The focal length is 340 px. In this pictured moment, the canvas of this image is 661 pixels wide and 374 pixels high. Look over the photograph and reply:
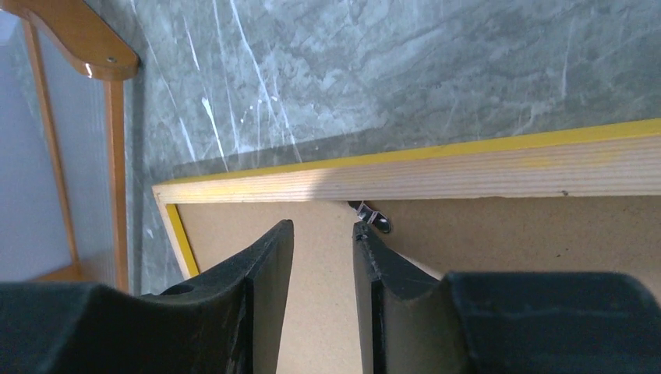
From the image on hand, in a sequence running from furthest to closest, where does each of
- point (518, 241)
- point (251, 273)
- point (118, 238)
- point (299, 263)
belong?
point (118, 238) → point (299, 263) → point (518, 241) → point (251, 273)

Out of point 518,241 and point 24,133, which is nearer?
point 518,241

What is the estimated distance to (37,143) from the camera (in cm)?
52.7

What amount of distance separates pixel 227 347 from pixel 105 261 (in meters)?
0.49

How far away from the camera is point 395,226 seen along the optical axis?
0.15m

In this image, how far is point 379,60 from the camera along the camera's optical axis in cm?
13.4

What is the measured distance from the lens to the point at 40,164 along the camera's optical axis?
1.743 feet

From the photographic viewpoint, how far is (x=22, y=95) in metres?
0.51

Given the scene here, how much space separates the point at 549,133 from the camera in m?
0.10

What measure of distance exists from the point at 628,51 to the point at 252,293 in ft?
0.37

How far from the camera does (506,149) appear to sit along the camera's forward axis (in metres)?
0.10

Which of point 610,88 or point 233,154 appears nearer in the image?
point 610,88

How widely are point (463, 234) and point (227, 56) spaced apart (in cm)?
15.7

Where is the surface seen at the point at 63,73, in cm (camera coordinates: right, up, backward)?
(-26.8, 11.0, -32.8)

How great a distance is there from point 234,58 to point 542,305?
19.2 cm

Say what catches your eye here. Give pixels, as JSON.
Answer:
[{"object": "small metal clip", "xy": [372, 216]}]

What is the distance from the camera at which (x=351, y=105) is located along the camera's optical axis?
149 millimetres

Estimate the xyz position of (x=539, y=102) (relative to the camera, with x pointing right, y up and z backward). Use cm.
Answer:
(6.3, 2.6, -10.4)
